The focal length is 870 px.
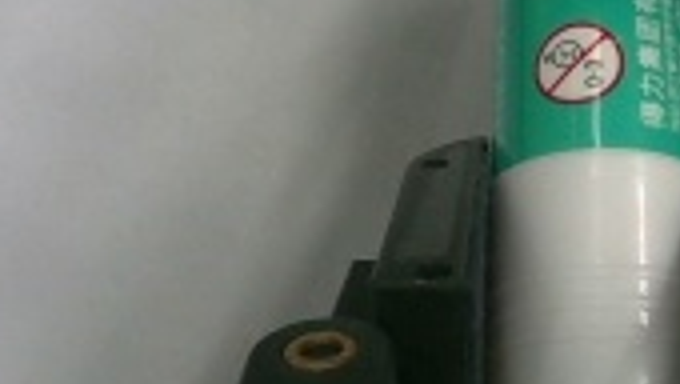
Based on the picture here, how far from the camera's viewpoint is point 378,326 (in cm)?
7.2

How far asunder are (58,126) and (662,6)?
4.90 inches

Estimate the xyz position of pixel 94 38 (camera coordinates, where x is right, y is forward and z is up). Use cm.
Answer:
(-4.6, 17.9, 3.0)

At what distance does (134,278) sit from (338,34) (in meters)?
0.060

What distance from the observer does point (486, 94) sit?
0.552ft

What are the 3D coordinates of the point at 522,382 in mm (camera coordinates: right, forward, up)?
(16, 74, -17)

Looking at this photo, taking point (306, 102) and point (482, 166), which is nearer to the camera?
point (482, 166)

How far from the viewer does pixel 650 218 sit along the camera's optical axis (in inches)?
2.95

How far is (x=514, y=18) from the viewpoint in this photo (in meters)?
0.089

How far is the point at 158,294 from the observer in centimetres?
16.4

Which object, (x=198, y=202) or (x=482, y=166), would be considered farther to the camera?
(x=198, y=202)

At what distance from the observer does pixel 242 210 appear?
0.167 meters

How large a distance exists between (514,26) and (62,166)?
10.9 centimetres

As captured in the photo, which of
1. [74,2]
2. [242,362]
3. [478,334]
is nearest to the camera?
[478,334]

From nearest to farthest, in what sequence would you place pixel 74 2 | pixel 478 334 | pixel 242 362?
pixel 478 334 < pixel 242 362 < pixel 74 2

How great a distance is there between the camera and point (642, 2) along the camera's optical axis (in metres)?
0.082

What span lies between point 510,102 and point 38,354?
0.109m

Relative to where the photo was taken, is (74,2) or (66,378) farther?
(74,2)

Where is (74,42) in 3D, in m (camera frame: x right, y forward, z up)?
(-0.050, 0.179, 0.029)

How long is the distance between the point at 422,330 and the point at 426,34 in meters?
0.112

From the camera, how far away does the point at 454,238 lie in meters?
0.075

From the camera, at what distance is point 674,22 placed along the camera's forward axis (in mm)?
83

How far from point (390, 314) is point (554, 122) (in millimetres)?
25
